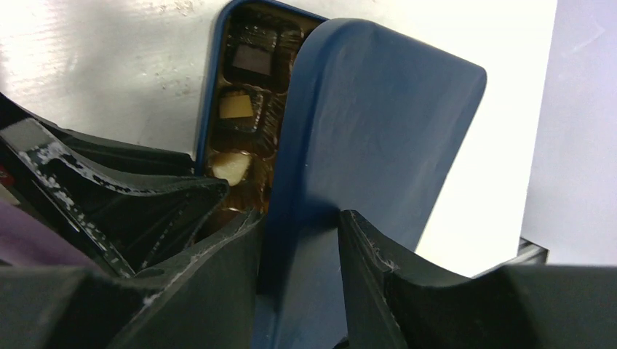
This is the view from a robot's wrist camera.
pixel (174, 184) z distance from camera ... 0.16m
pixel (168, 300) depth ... 0.05m
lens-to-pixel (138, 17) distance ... 0.20m
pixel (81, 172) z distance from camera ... 0.11m
